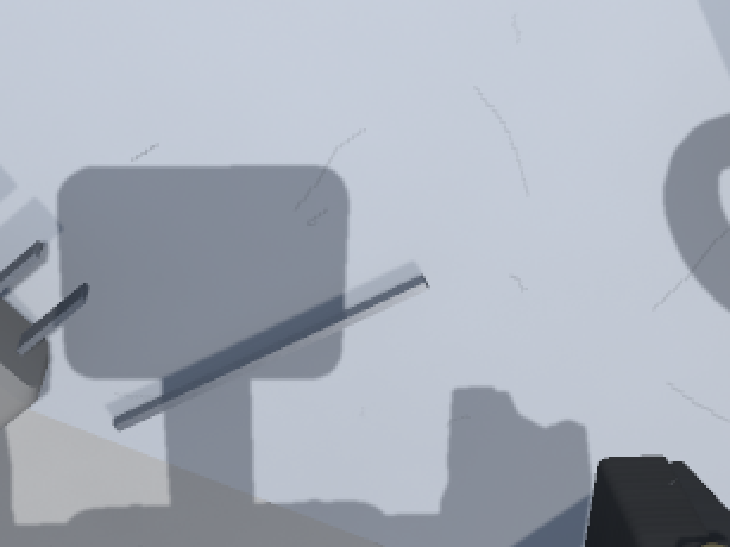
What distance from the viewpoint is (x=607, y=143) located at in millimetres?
219

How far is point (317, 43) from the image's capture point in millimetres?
203

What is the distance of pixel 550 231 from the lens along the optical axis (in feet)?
0.746

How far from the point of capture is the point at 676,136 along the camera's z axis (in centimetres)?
22.0

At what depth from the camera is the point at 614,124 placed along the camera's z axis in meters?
0.217

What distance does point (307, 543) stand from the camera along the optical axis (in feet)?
0.865

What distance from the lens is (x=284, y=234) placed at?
22.2 centimetres
